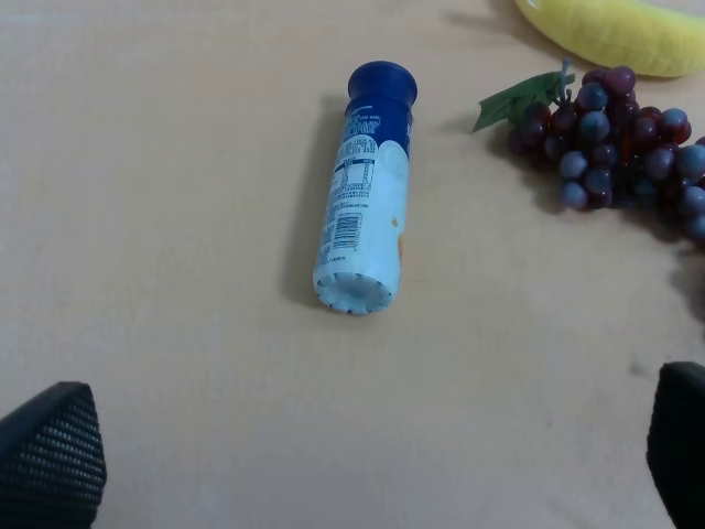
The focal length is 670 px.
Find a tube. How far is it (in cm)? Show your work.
Pixel: (364, 211)
Edge pixels: (330, 180), (407, 195)
Apparent span = √((407 - 330)² + (195 - 180)²) = 78 px
True span ≈ 4.8 cm
Depth = focal length · true span / apparent span = 670 · 4.8 / 78 = 41.2 cm
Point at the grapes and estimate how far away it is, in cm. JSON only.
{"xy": [617, 137], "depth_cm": 43.1}
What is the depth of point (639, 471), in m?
0.36
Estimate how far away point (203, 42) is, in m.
0.53
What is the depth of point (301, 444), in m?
0.36
